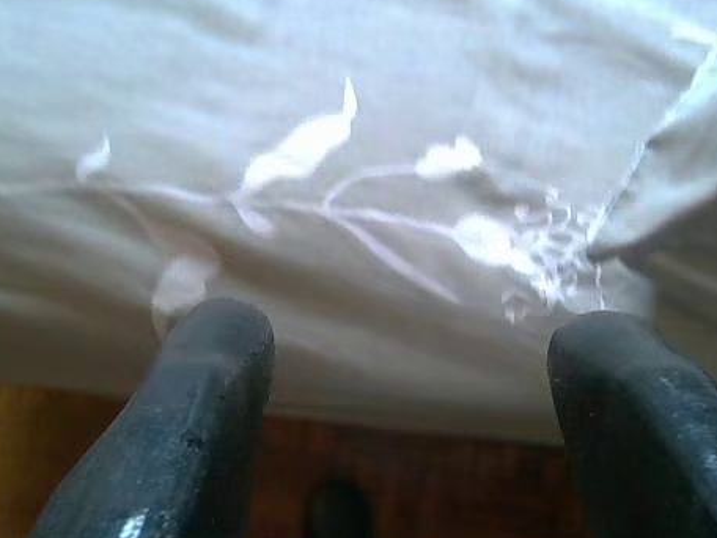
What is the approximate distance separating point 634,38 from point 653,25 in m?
0.012

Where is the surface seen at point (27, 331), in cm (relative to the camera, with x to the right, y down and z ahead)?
(-15.8, 3.0, 30.2)

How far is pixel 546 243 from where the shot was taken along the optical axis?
27.6 centimetres

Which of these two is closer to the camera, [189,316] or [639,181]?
[189,316]

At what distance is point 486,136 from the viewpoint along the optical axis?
0.285 meters

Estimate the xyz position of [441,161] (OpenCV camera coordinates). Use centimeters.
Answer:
(3.6, -4.7, 28.1)

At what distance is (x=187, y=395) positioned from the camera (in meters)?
0.068

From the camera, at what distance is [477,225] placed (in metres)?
0.276

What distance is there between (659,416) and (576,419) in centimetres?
2.5

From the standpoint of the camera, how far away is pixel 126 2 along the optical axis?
0.954 feet

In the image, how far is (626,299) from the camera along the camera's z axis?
0.274 m

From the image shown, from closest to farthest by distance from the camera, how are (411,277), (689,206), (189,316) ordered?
1. (189,316)
2. (689,206)
3. (411,277)

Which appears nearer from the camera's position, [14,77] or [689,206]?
[689,206]

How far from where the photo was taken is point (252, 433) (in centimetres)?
8.3

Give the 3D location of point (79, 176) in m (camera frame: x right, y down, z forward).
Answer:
(-0.119, -0.039, 0.273)

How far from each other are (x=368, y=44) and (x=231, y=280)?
123mm

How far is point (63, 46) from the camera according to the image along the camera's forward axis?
0.284 meters

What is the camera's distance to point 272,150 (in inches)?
10.97

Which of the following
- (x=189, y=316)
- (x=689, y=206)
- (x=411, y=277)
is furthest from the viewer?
(x=411, y=277)

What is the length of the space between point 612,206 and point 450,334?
0.281ft

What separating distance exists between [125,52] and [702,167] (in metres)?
0.238

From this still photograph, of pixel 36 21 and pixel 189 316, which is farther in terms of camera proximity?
pixel 36 21

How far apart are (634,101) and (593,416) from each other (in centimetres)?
24.8
